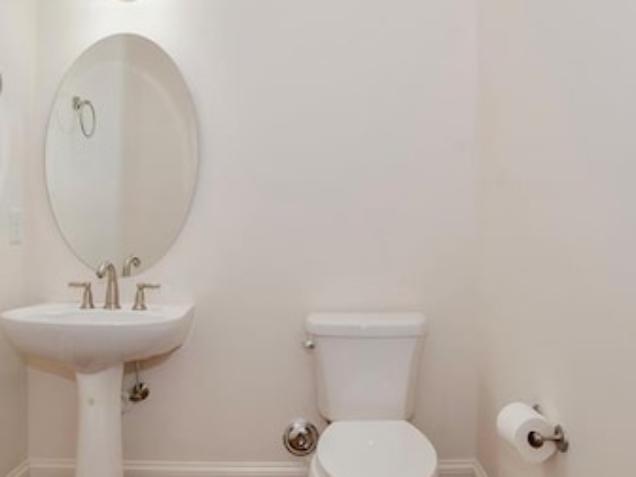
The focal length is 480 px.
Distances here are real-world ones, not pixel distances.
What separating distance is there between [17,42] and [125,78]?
0.34 m

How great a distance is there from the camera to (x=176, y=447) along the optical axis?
181 centimetres

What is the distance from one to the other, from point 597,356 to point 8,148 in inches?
74.7

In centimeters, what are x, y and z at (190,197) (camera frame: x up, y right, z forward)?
(13, -44, 182)

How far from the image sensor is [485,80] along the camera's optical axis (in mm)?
1693

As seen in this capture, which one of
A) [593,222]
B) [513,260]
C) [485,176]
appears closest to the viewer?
[593,222]

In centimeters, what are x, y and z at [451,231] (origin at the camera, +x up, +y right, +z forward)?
(2, 50, 174)

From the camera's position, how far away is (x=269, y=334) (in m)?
1.78

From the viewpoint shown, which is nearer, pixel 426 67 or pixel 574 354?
pixel 574 354

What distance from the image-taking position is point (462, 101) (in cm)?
177

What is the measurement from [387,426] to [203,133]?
3.95 feet

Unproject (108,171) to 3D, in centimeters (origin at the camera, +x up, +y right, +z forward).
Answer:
(23, -74, 190)

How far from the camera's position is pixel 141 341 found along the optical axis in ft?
4.90

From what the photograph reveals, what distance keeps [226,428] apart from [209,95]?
3.99 feet

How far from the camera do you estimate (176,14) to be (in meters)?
1.88

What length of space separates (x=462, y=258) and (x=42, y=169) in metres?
1.55

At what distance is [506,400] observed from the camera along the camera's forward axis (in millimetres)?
1397

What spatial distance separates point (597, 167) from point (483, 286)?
786mm

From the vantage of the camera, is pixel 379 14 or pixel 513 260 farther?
pixel 379 14

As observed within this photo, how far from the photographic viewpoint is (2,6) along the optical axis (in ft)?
5.82

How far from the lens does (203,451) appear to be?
1795 millimetres

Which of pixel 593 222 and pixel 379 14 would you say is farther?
pixel 379 14

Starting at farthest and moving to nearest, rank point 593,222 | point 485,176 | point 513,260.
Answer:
point 485,176 → point 513,260 → point 593,222
